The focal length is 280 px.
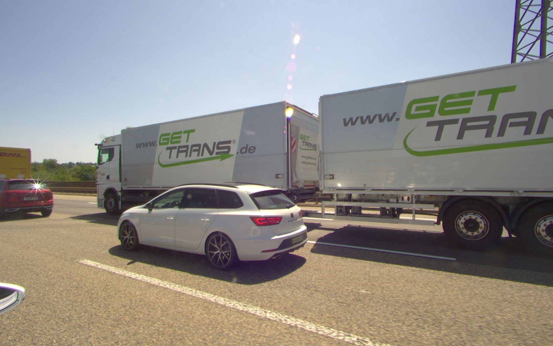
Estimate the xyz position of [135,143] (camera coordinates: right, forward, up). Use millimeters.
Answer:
(-5893, 11875, 1170)

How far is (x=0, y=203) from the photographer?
11223mm

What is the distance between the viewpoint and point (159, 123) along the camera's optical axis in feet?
35.6

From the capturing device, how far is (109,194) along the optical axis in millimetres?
12763

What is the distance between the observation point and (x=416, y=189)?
639cm

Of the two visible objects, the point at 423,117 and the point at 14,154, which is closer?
the point at 423,117

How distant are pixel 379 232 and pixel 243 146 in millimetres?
4710

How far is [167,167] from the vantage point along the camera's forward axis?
427 inches

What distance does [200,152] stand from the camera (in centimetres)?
996

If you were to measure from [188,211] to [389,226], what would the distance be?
6.56m

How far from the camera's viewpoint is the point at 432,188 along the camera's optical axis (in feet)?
20.6

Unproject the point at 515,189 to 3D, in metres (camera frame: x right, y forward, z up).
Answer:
(4.78, 5.67, -0.31)

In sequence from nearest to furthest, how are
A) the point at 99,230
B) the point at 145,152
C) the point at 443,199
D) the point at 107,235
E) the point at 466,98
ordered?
the point at 466,98 < the point at 443,199 < the point at 107,235 < the point at 99,230 < the point at 145,152

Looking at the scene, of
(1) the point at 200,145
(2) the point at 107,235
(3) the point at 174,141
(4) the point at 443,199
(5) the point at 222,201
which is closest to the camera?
(5) the point at 222,201

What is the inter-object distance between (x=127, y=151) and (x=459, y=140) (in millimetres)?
11904

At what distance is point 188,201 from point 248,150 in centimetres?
357

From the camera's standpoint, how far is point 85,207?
16.0m

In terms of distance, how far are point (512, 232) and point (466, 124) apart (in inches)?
133

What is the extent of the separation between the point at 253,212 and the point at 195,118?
6458 mm

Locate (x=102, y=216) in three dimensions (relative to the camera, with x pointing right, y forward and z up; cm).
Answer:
(-740, 1200, -178)

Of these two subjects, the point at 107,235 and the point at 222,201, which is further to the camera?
the point at 107,235

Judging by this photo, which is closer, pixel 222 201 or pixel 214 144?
pixel 222 201

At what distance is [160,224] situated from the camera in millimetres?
5533
